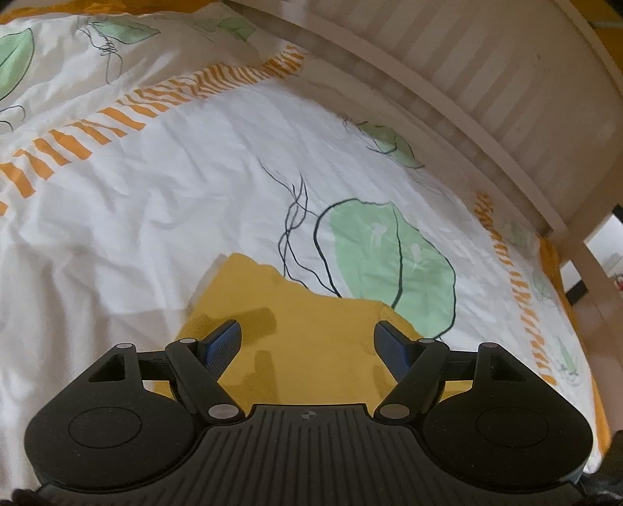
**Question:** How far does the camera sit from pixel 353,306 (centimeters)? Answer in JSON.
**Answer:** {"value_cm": 26.8}

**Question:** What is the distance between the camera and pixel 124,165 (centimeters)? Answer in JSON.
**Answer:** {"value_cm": 22.8}

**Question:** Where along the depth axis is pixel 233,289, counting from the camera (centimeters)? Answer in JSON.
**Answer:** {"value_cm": 20.3}

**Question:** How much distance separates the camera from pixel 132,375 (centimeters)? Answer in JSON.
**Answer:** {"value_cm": 6.9}

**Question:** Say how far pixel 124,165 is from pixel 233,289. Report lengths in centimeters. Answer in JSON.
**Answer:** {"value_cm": 16.9}

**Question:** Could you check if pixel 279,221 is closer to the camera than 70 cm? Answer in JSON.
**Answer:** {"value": true}

